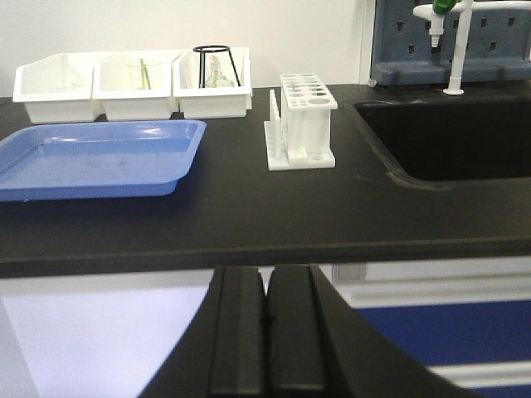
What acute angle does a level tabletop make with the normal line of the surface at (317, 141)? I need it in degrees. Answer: 6
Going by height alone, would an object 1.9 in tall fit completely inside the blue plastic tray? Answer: No
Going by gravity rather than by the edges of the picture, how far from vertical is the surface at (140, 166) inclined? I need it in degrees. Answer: 90
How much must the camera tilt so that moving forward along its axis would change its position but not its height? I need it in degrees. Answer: 29
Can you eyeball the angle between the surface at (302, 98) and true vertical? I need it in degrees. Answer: 88
